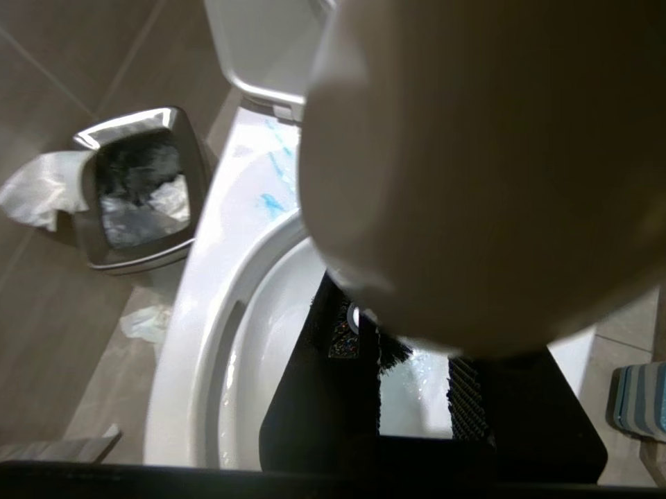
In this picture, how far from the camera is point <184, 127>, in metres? 0.639 m
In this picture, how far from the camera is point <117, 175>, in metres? 0.677 m
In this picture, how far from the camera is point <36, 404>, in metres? 0.754 m
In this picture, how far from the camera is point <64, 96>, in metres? 0.630 m
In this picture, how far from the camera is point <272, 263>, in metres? 0.482 m
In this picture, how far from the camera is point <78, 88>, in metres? 0.648 m
